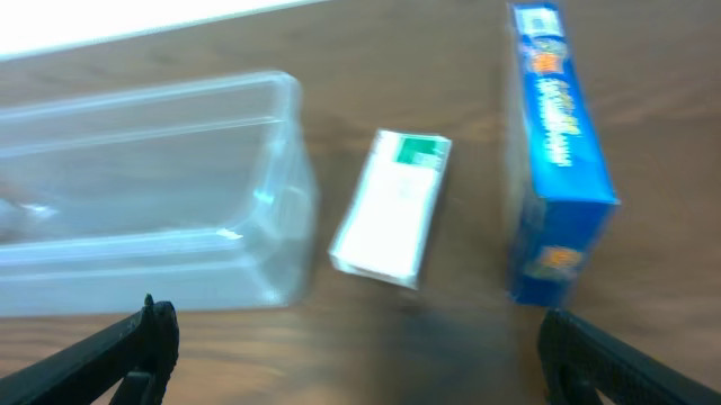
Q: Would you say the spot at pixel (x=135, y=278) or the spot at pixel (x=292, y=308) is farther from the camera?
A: the spot at pixel (x=292, y=308)
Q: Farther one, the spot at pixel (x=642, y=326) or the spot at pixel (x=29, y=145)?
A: the spot at pixel (x=29, y=145)
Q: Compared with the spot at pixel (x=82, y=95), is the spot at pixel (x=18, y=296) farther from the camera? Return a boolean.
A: false
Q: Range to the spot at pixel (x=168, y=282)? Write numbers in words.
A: twenty-one centimetres
